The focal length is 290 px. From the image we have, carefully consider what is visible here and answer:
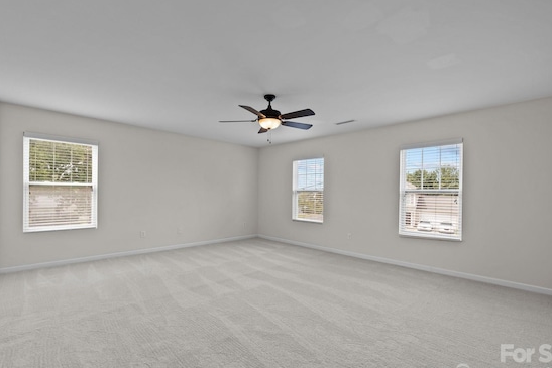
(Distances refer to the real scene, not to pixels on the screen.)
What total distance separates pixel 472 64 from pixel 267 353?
3.23 meters

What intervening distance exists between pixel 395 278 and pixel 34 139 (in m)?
5.94

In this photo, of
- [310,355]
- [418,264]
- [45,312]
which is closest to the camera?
[310,355]

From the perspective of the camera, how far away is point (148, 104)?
13.8ft

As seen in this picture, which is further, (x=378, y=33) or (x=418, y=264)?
(x=418, y=264)

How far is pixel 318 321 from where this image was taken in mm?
2814

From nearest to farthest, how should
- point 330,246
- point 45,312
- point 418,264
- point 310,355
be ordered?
point 310,355
point 45,312
point 418,264
point 330,246

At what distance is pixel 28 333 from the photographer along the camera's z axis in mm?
2556

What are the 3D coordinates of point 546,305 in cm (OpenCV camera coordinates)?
(311, 141, 320)

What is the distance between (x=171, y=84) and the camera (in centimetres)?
342

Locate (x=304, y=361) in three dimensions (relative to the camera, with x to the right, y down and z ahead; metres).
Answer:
(0.22, 1.35, 2.14)

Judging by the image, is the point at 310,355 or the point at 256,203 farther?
the point at 256,203

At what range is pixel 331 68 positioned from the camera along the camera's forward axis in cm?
292

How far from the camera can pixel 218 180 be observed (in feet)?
23.0

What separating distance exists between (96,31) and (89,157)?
3.42 meters

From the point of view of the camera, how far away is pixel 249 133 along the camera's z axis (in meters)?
6.01

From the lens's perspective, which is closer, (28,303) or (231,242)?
(28,303)

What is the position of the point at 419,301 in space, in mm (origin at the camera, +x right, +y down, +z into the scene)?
(1696, 1400, 3325)

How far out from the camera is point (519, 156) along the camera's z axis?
3814 mm

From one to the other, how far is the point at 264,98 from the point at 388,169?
2771mm

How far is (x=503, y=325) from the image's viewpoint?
2.74 meters

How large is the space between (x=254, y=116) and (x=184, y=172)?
2495mm

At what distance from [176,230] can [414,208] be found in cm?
478
